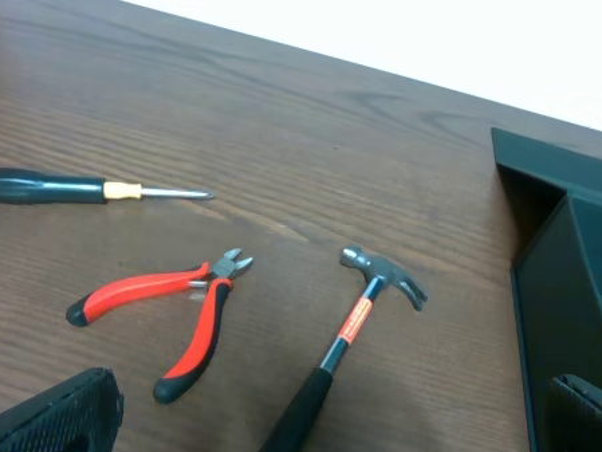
To correct an aim that landed on the hammer at pixel <382, 274> when the screwdriver at pixel <4, 185> was the target, which way in the image should it move, left or right?
=> left
If the wrist camera rolled 180 degrees about its lens axis, on which side of the screwdriver at pixel <4, 185> would the hammer at pixel <382, 274> appear, right or left?
=> left
If this image were a map with north pointing up, which of the hammer at pixel <382, 274> or the screwdriver at pixel <4, 185> would lie further north?
=> the screwdriver
In a sideways sweep starting at the far left edge of the camera view, does the gripper line up with the red-handled pliers at pixel <133, 289> before or after its current spot?
=> before
